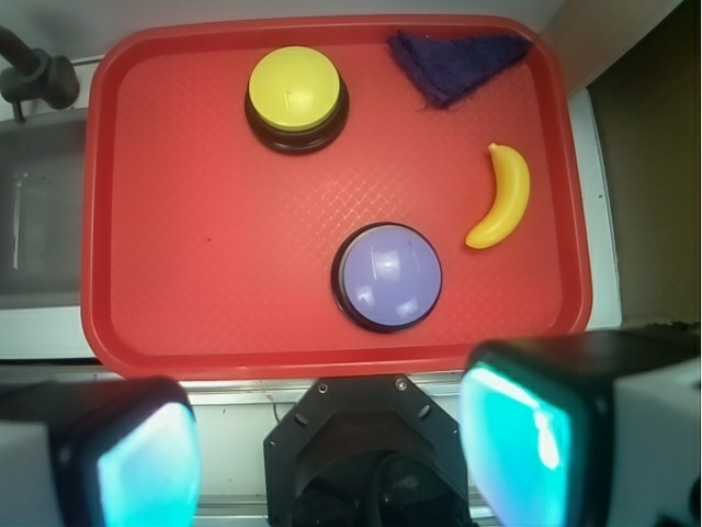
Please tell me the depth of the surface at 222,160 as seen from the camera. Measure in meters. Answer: Depth: 0.306 meters.
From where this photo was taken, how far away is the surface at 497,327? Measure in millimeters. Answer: 293 millimeters or so.
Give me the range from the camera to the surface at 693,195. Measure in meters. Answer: Around 0.229 meters.
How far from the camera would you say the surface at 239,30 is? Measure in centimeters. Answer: 30.2 centimeters, roughly.
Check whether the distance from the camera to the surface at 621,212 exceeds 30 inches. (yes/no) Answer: No
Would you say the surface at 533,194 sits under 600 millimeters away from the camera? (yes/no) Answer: Yes
